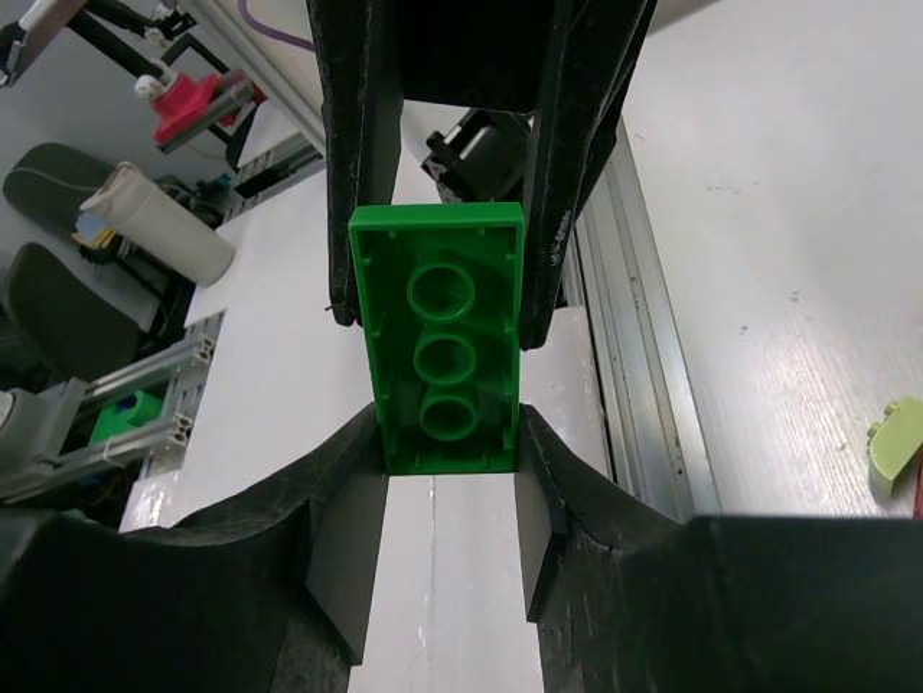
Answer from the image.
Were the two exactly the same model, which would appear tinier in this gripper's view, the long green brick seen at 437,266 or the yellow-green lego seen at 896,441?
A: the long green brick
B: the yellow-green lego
B: the yellow-green lego
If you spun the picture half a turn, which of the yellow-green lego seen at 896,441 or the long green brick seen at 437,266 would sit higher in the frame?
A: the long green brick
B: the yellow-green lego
B: the yellow-green lego
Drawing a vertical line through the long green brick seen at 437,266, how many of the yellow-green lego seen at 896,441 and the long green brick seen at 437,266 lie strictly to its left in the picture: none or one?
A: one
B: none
B: none
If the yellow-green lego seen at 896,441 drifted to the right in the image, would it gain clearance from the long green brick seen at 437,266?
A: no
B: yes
B: yes
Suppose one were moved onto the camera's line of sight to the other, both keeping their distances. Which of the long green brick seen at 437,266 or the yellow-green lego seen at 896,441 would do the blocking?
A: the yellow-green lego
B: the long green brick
B: the long green brick
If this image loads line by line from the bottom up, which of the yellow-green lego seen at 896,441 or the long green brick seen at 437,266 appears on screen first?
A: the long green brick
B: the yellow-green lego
B: the yellow-green lego
